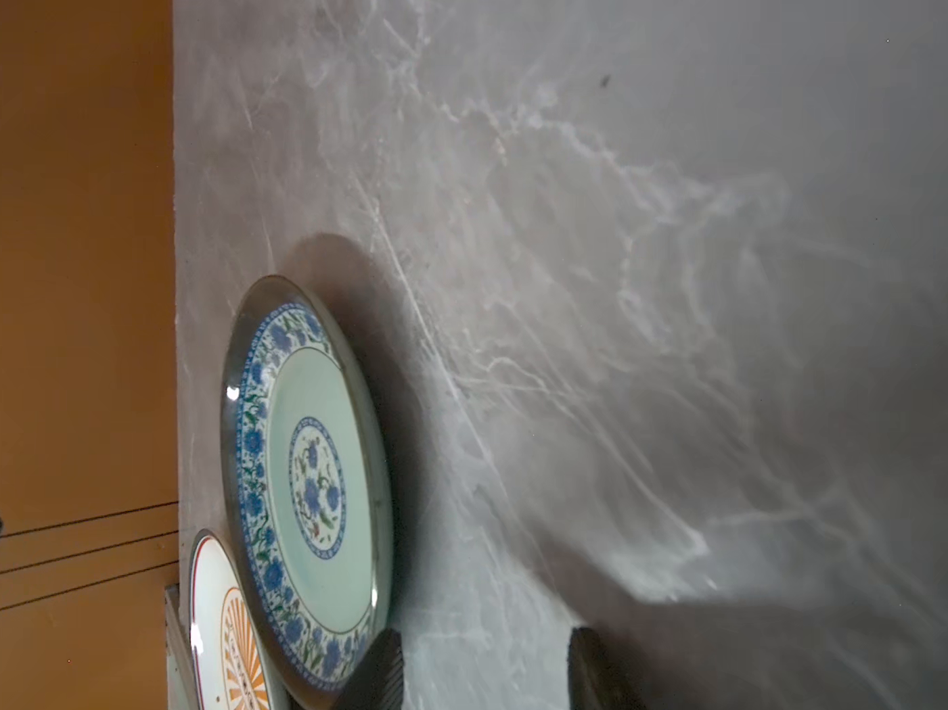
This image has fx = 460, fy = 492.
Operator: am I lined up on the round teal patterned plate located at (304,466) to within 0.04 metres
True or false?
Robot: false
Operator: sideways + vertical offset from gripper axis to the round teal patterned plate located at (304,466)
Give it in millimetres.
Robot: Go 75 millimetres left and 27 millimetres down.
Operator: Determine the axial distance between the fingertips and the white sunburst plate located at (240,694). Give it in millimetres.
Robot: 115 millimetres more.
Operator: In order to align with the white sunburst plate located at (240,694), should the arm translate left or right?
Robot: Looks like left.
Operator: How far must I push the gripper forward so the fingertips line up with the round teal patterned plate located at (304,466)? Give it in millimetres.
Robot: 101 millimetres or so.
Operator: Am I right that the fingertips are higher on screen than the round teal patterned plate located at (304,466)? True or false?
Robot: False.
